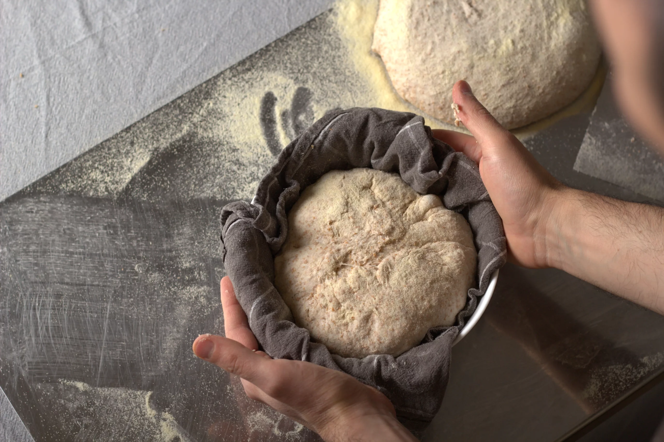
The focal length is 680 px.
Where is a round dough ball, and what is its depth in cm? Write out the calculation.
Pixel: (374, 262)
Edges: (282, 248), (473, 280)
Apparent span = √((473 − 282)² + (280 − 248)²) = 194 px
True span ≈ 13.8 cm
Depth = focal length × true span ÷ apparent span = 680 × 13.8 ÷ 194 = 48.4 cm
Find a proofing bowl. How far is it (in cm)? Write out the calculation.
Pixel: (479, 309)
Edges: (455, 344), (497, 271)
Apparent span = √((497 − 455)² + (344 − 271)²) = 84 px
True span ≈ 5.9 cm
Depth = focal length × true span ÷ apparent span = 680 × 5.9 ÷ 84 = 47.8 cm
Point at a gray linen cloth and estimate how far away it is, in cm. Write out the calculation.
Pixel: (271, 230)
Edges: (348, 111), (407, 427)
Apparent span = √((407 − 348)² + (427 − 111)²) = 321 px
True span ≈ 23.4 cm
Depth = focal length × true span ÷ apparent span = 680 × 23.4 ÷ 321 = 49.6 cm
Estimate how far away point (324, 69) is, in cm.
65.3
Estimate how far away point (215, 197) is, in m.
0.603
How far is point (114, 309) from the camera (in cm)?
56.4
